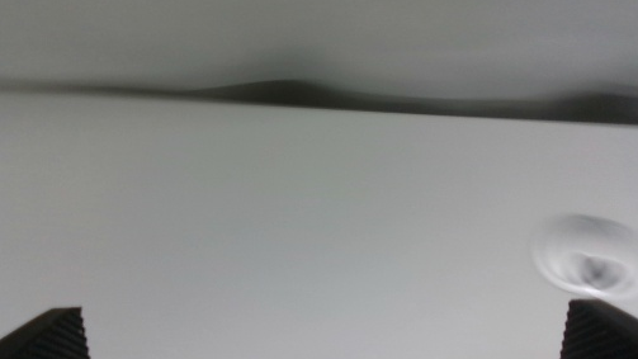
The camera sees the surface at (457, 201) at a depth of 40.0 centimetres.
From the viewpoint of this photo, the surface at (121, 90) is 40.9 centimetres away.
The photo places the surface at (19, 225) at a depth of 36.3 centimetres.
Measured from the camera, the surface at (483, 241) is 38.8 centimetres away.
